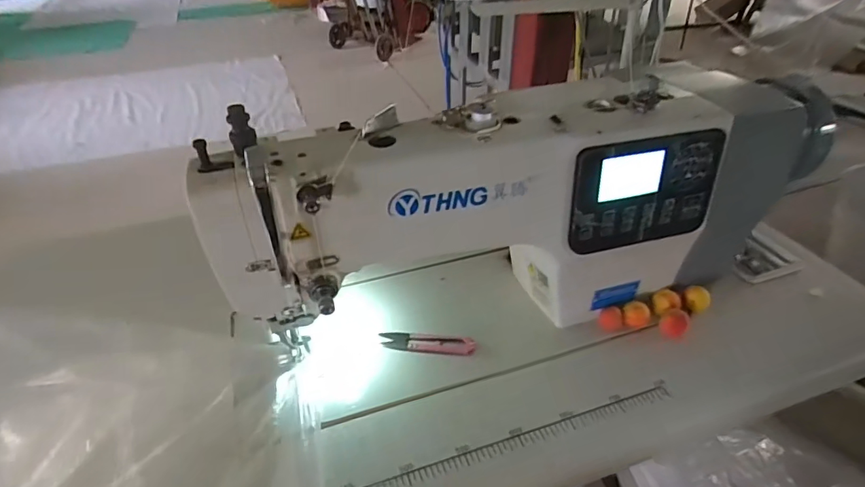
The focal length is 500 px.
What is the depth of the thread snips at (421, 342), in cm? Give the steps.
Edges: (383, 340), (476, 347)
Physical size ≈ 9.8 cm
Size in the image = sqrt((476 - 383)^2 + (347 - 340)^2) = 93 px
Distance from the camera = focal length * physical size / size in the image = 500 * 9.8 / 93 = 52.7 cm
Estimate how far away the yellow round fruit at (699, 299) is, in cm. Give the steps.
Edges: (697, 285), (697, 313)
Physical size ≈ 3.1 cm
Size in the image = 313 - 285 = 28 px
Distance from the camera = focal length * physical size / size in the image = 500 * 3.1 / 28 = 55.4 cm
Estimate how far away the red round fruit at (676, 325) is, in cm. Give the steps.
Edges: (659, 323), (689, 323)
Physical size ≈ 3.3 cm
Size in the image = 689 - 659 = 30 px
Distance from the camera = focal length * physical size / size in the image = 500 * 3.3 / 30 = 55.0 cm
